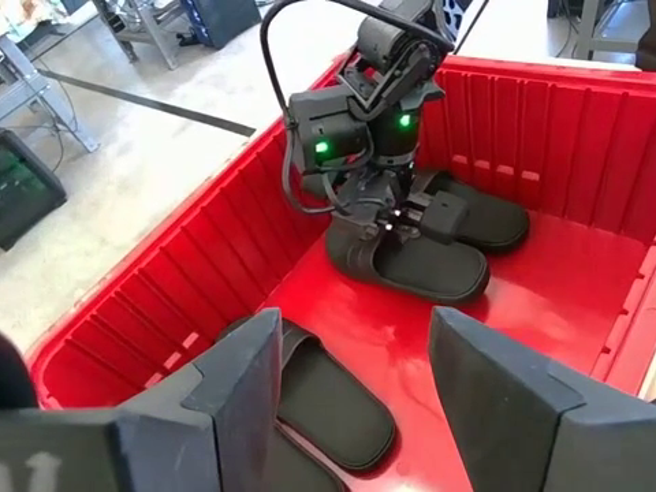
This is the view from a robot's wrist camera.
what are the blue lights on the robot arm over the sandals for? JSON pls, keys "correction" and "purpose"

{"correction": "the lights on the arm are green, not blue", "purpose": "can't tell for sure from the photo, possibly status indicators"}

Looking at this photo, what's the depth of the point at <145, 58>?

3.64 metres, roughly.

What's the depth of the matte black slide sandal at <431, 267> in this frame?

0.56 metres, roughly.

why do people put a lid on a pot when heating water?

The lid traps heat and steam, so the water boils faster and uses less energy.

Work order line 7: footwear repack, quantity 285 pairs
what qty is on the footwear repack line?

The footwear repack line lists 285 pairs.

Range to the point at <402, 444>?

The point at <402, 444> sits about 0.46 metres away.

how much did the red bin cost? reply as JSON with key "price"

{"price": "can't tell from the photo"}

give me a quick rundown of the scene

A red plastic bin holds black slide sandals, with a robot arm and gripper reaching down to a pair at the far end. Two dark gripper fingers frame the near edge of the view, with more sandals between them. Outside the bin there's a pale floor with a dark strip and some metal frames.

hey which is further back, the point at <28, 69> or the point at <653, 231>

the point at <28, 69>

